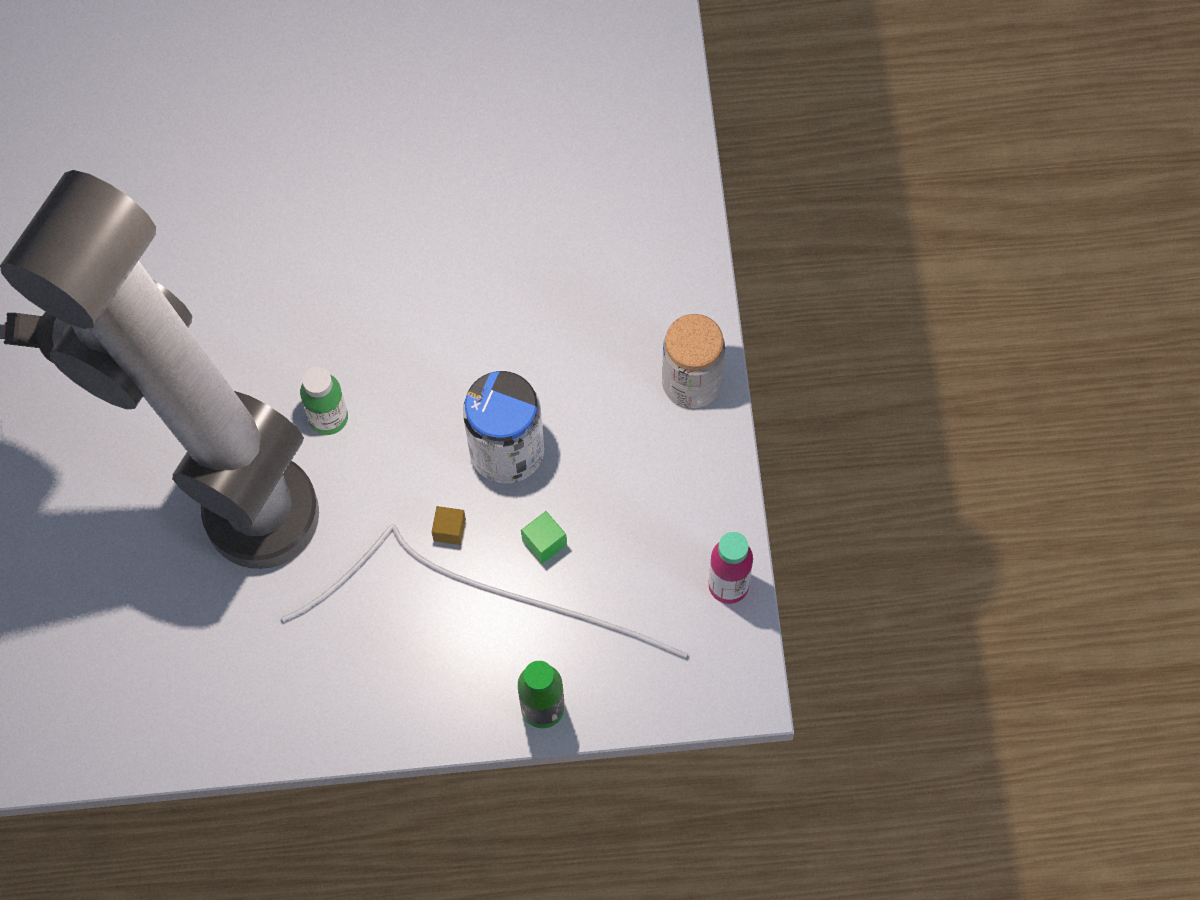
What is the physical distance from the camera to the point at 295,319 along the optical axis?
103.06 inches

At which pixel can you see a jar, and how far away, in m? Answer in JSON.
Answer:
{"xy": [693, 361], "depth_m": 2.467}

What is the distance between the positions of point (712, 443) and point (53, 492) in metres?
0.718

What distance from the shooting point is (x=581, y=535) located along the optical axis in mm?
2519

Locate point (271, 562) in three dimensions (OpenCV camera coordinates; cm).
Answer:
(-34.9, 12.0, 249.2)

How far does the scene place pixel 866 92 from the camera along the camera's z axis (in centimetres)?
366.0

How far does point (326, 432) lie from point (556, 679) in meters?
0.409

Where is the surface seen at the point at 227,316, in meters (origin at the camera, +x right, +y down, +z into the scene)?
(-0.417, -0.149, 2.620)

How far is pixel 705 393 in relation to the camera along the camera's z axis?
2535mm

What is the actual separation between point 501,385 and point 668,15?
0.576 metres

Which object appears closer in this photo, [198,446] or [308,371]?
[198,446]

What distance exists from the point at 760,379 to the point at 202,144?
107.4 centimetres

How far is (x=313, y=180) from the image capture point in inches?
105.62

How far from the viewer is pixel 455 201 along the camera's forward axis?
267.1 cm

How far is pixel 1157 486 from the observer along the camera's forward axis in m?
3.410

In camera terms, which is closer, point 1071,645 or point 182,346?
point 182,346

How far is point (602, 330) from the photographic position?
2.608 meters

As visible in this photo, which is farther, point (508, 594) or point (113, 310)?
point (508, 594)
